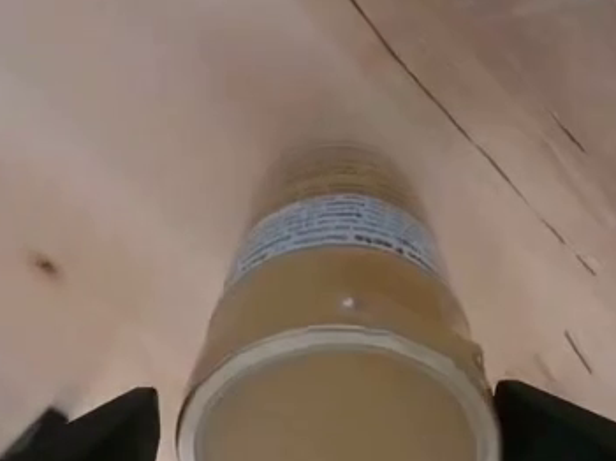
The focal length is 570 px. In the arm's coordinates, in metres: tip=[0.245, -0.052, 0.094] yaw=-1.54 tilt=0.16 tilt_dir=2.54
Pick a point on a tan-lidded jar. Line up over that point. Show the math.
Tan-lidded jar: at (340, 430)
Going straight down, the gripper lands at: (337, 409)
Gap right in the picture ≈ 0.001 m
Gap up in the picture ≈ -0.004 m
Picture right, in the arm's axes = (cos(yaw), sin(yaw)) = (cos(-1.54), sin(-1.54)) = (0.031, -1.000)
Picture up, in the arm's axes = (-sin(yaw), cos(yaw)) = (1.000, 0.031)
Move = gap right × picture right + gap up × picture up = 0.001 × (0.031, -1.000) + (-0.004) × (1.000, 0.031) = (-0.004, -0.001) m
New position = tip + move = (0.245, -0.052) + (-0.004, -0.001) = (0.241, -0.053) m
Distance to move = √((-0.004)² + (-0.001)²) = 0.004 m
Lined up before the move (within 0.02 m)? 0.004 < 0.02, so yes
